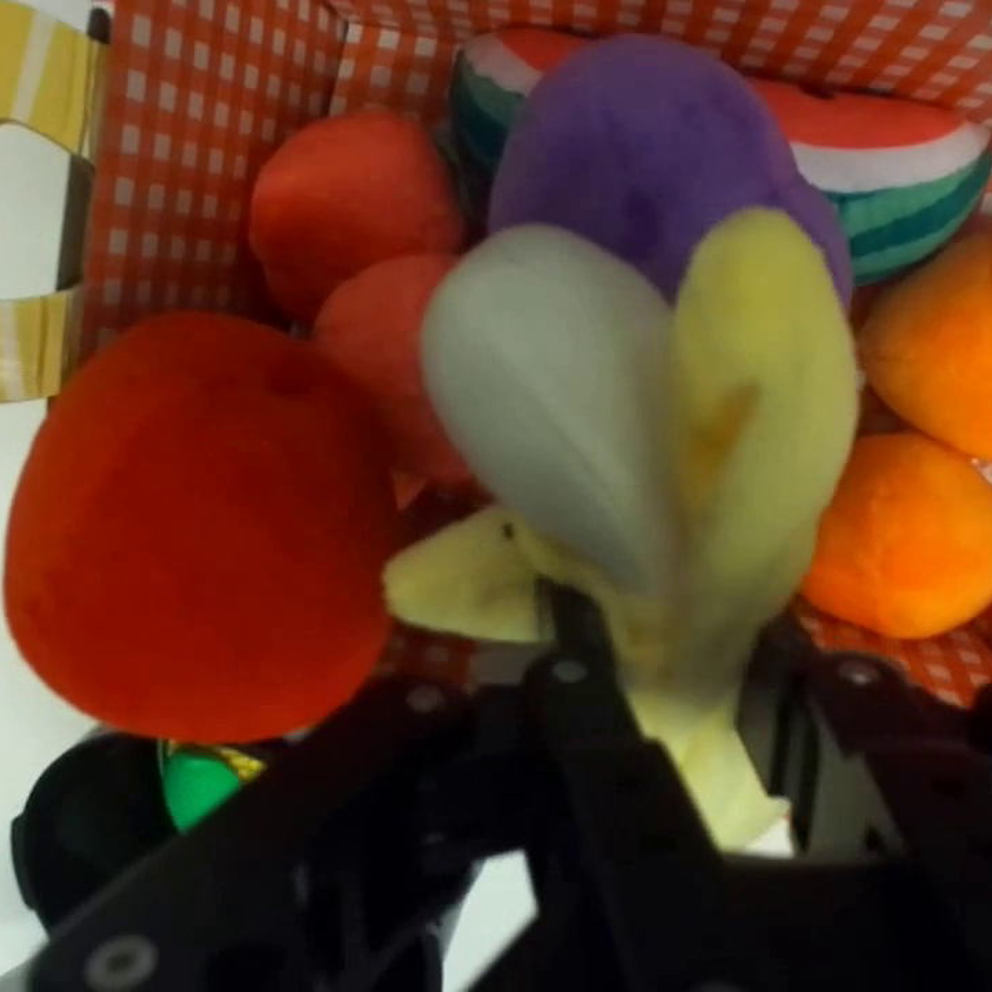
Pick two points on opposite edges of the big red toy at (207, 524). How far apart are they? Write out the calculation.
Physical size: about 7.8 cm
Endpoints: (175, 740), (238, 316)
Size in pixels = sqrt((238 - 175)^2 + (740 - 316)^2) = 429 px
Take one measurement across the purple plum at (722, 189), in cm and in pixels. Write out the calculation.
Physical size: about 6.6 cm
Endpoints: (521, 114), (842, 235)
Size in pixels = sqrt((842 - 521)^2 + (235 - 114)^2) = 343 px
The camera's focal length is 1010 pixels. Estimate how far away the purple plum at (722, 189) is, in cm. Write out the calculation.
Depth = focal length * physical size / size in pixels = 1010 * 6.6 / 343 = 19.4 cm
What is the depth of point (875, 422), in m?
0.278
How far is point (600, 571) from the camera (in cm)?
15.1
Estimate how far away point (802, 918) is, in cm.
8.8
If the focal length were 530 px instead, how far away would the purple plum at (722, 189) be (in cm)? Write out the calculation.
Depth = focal length * physical size / size in pixels = 530 * 6.6 / 343 = 10.2 cm
